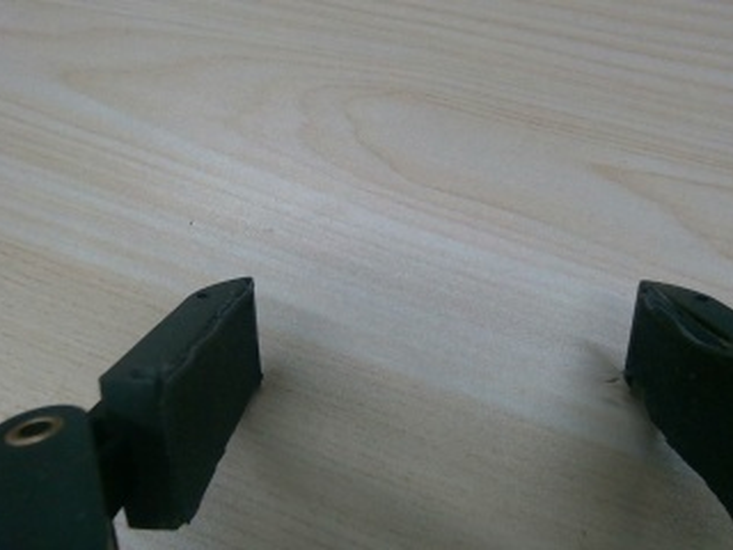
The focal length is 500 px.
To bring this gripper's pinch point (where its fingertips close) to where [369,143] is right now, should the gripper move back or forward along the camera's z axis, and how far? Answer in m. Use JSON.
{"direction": "forward", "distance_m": 0.027}

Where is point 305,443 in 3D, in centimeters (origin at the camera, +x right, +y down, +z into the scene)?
(-1.2, 3.4, 10.1)

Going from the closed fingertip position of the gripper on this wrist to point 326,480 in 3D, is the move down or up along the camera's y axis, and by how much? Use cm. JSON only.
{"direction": "down", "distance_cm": 3.2}

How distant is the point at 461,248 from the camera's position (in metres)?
0.12

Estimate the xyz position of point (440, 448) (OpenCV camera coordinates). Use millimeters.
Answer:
(15, 35, 99)

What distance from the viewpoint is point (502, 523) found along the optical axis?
9.2cm

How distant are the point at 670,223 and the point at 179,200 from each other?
0.13 meters

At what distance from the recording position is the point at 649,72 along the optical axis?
0.479 feet

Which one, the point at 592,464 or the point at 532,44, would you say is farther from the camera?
the point at 532,44

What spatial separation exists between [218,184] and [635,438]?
0.379 feet

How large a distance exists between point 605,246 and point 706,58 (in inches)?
3.22

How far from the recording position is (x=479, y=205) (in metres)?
0.13

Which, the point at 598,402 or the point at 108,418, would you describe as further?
the point at 598,402

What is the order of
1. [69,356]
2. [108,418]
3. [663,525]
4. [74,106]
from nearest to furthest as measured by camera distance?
[108,418] → [663,525] → [69,356] → [74,106]

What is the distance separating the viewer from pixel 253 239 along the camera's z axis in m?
0.12

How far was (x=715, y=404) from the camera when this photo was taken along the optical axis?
6.6 cm

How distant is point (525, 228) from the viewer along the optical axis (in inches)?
4.82

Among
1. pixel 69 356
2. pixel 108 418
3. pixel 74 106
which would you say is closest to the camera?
pixel 108 418

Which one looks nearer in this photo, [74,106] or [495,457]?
[495,457]

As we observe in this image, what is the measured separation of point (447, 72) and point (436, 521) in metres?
0.12

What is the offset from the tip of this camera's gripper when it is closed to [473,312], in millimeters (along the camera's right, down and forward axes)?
(9, 0, 1)

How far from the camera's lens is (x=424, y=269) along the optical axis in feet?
0.39

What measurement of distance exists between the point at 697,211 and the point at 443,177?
0.216 feet

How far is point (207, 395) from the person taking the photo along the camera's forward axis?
0.07m

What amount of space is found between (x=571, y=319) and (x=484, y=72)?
0.08 meters

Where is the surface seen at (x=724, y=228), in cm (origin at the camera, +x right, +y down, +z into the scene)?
(9.0, -1.2, 11.9)

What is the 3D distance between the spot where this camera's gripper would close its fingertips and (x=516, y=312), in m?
0.02
